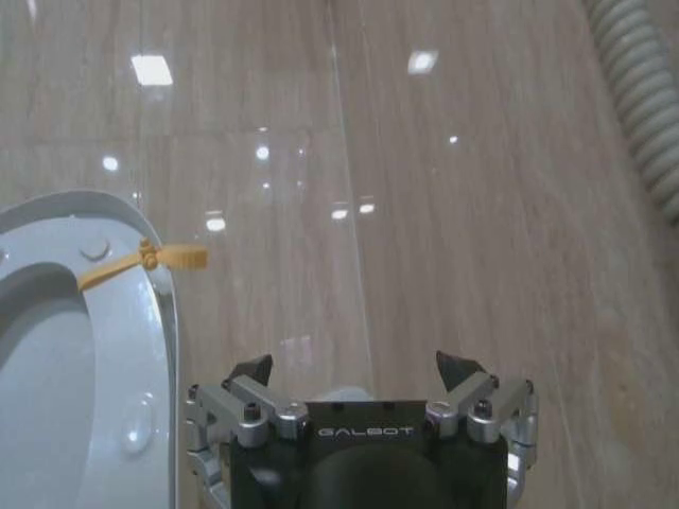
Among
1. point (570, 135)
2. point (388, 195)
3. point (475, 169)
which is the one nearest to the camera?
point (570, 135)

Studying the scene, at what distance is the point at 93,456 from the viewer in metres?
0.327

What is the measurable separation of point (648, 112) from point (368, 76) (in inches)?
20.71

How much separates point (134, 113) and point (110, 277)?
50.8 cm

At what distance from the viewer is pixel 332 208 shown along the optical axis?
79.4 cm

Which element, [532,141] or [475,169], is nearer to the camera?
[532,141]

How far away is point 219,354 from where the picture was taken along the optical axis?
0.689 meters

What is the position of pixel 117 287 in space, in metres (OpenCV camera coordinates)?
(-0.260, 0.025, 0.397)

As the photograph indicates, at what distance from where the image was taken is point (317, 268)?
75.7cm

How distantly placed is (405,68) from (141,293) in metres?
0.385

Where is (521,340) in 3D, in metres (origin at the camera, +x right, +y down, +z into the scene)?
(0.130, 0.044, 0.250)

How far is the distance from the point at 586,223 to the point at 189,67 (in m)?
0.883

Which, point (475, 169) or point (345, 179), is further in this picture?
point (345, 179)

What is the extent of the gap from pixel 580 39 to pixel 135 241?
1.533 ft

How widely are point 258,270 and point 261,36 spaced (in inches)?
18.56

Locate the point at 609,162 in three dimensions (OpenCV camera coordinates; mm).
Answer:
(138, -38, 177)

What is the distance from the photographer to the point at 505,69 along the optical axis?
10.06 inches

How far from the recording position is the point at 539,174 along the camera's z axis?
226mm

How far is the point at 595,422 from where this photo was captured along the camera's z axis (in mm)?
191

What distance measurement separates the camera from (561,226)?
0.210 metres

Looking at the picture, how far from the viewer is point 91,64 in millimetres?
801

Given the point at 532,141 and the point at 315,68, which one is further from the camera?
the point at 315,68

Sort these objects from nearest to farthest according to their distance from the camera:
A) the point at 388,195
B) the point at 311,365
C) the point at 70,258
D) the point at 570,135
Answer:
the point at 570,135
the point at 70,258
the point at 388,195
the point at 311,365
